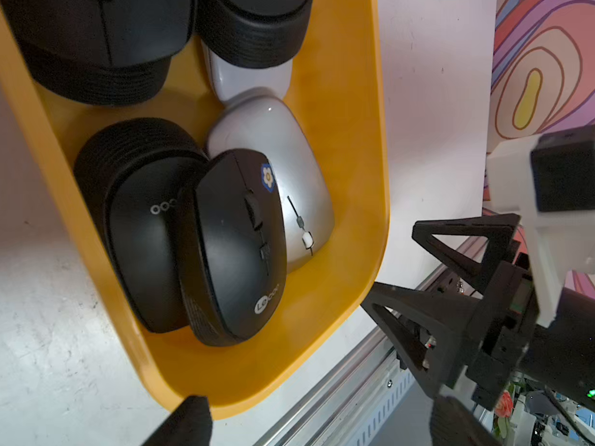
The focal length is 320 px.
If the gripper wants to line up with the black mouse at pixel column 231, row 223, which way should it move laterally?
left
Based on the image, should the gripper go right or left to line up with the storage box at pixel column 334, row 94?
right
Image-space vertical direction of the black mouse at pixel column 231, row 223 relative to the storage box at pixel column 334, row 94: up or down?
down
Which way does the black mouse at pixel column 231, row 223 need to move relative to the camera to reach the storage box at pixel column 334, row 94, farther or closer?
farther
